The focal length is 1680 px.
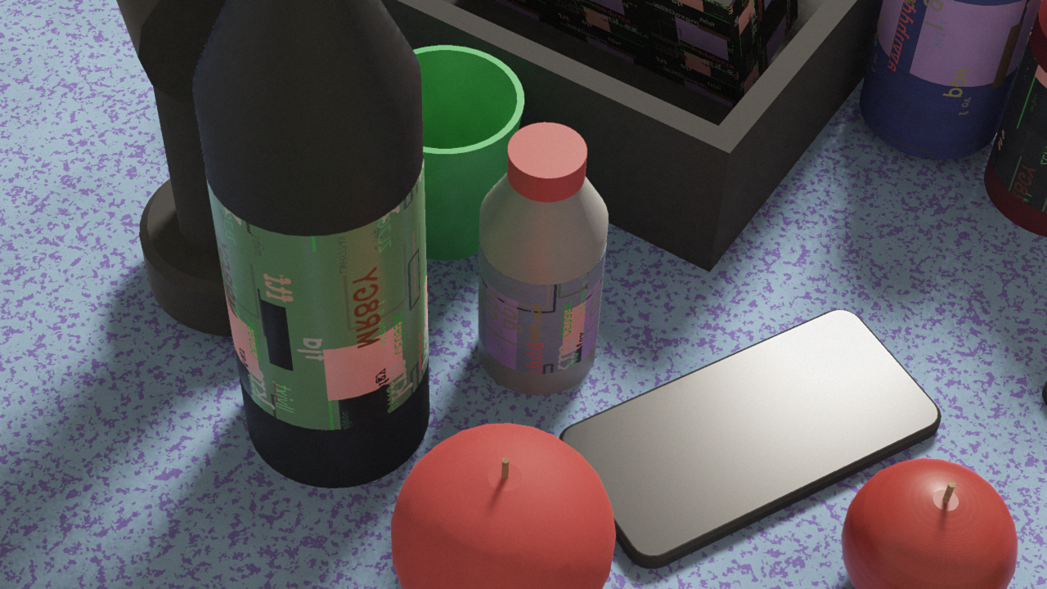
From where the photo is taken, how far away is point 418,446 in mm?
692

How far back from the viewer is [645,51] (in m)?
0.826

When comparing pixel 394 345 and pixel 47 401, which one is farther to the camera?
pixel 47 401

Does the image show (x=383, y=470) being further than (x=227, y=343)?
No

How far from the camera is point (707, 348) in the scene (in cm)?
73.0

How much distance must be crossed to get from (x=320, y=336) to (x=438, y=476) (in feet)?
0.215

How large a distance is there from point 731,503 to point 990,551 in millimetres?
106

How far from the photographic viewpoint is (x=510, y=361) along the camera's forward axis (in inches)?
27.49

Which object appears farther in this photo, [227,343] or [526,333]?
[227,343]

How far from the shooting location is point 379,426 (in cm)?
65.5

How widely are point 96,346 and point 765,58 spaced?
1.134 ft

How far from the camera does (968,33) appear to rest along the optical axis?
29.24 inches

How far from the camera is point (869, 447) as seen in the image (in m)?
0.688

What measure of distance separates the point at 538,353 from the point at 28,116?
0.295 metres

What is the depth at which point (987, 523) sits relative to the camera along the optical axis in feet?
1.997

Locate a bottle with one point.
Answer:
[541,264]

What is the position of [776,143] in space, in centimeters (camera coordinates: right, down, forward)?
(11.4, -6.8, 76.0)

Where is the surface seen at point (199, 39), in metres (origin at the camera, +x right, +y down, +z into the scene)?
(-0.116, -0.091, 0.604)
